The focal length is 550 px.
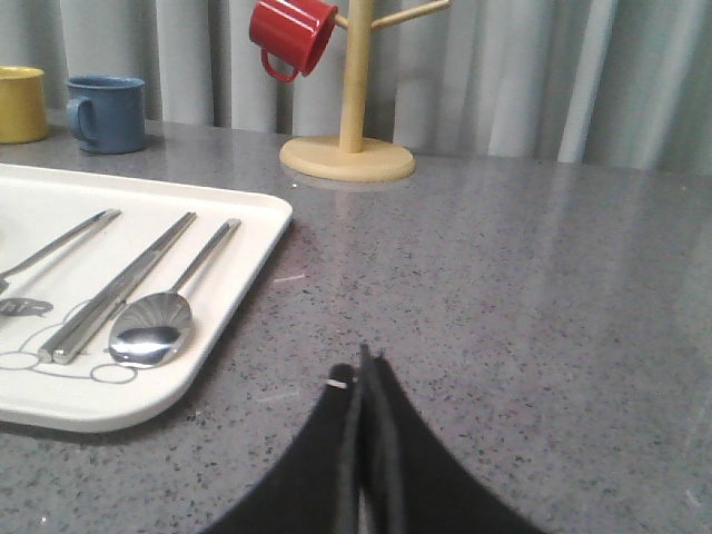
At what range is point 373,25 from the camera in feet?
1.78

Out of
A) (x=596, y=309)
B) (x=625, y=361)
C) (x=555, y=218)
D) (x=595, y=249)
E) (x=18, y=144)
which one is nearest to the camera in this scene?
(x=625, y=361)

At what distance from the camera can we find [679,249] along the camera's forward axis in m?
0.44

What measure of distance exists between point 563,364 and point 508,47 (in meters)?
0.46

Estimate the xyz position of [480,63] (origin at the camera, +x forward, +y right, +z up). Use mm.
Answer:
(654, 151, 226)

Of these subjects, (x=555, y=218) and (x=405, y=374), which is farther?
(x=555, y=218)

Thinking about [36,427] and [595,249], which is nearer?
[36,427]

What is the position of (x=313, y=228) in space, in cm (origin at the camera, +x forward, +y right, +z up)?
(42.7, -3.1, 2.0)

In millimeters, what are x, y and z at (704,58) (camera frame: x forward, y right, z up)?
(625, 399, 222)

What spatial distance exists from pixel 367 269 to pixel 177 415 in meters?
0.17

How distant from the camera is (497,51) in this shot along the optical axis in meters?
0.64

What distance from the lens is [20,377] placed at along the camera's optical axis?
0.24 meters

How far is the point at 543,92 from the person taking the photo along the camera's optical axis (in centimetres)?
65.6

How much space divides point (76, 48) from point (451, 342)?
636 mm

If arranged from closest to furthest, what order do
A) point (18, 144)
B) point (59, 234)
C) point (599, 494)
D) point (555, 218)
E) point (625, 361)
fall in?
point (599, 494) → point (625, 361) → point (59, 234) → point (555, 218) → point (18, 144)

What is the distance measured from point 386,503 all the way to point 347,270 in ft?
0.97

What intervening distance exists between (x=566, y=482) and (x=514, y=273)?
18.5cm

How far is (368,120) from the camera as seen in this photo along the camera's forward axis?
71.3 centimetres

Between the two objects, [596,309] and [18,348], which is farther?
[596,309]

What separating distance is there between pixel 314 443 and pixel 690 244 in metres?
0.47

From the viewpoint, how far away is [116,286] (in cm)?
31.2

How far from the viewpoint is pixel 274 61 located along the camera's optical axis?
0.60 metres

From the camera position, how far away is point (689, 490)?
0.21 metres
